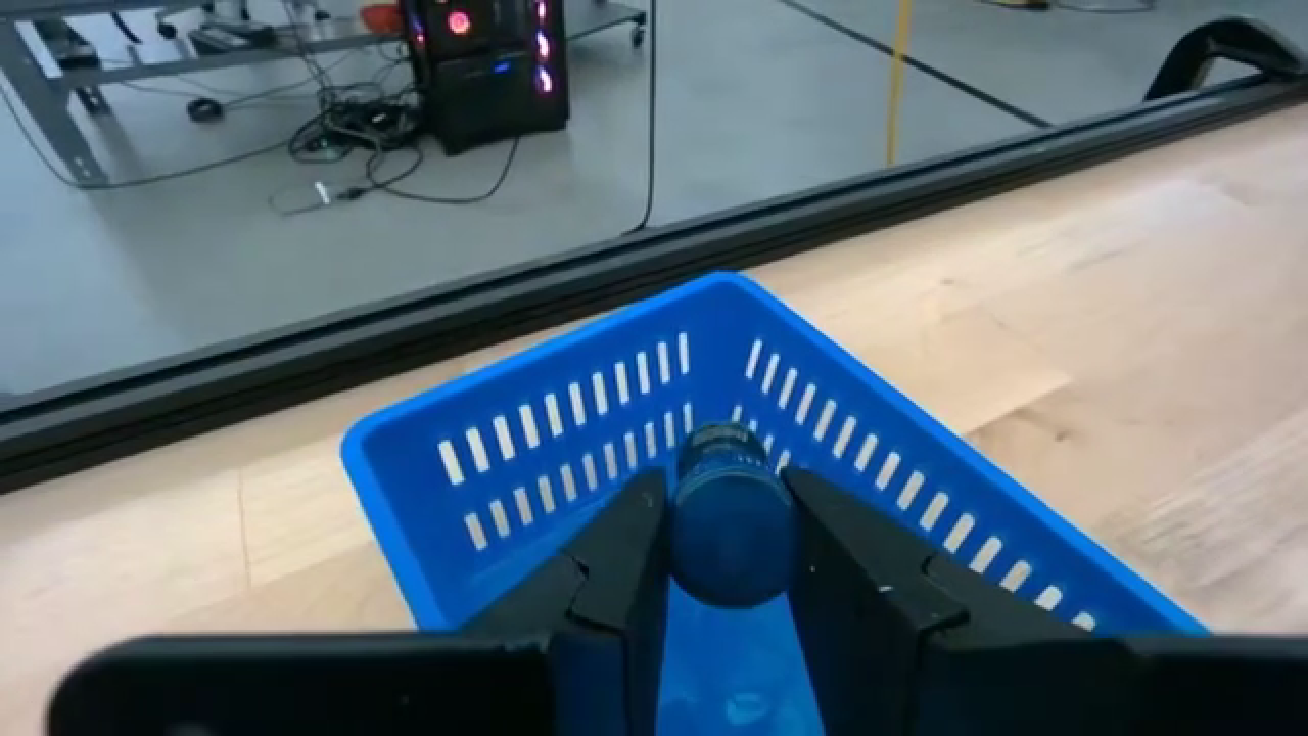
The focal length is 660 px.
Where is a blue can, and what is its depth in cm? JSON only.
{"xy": [728, 536], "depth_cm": 8.7}
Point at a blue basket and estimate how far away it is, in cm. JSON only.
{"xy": [616, 420], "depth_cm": 18.7}
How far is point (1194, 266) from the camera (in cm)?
29.7
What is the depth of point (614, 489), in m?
0.199
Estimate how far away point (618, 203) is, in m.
1.938
